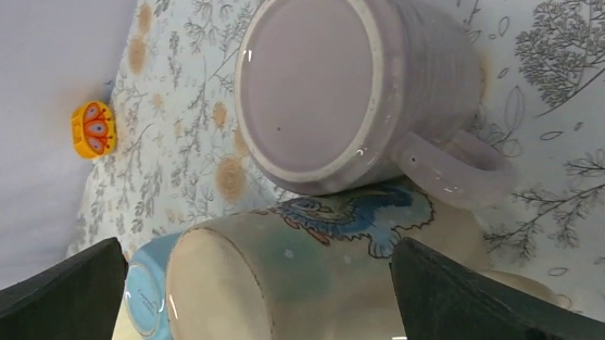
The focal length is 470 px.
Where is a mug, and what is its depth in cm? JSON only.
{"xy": [358, 83], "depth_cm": 18.7}
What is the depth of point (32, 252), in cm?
68.8
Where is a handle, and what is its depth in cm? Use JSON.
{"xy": [470, 183], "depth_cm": 18.1}
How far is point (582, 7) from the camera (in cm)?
19.9
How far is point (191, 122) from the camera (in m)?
0.431
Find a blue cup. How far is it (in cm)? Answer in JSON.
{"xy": [145, 286], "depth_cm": 28.6}
